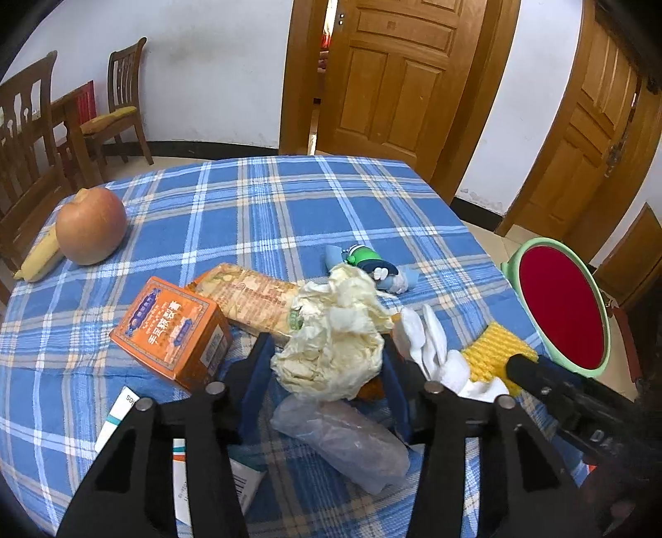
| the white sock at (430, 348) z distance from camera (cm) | 11.4 |
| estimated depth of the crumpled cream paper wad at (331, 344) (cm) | 9.6 |
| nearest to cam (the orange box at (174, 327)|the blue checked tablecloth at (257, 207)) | orange box |
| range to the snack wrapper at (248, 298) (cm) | 14.8 |
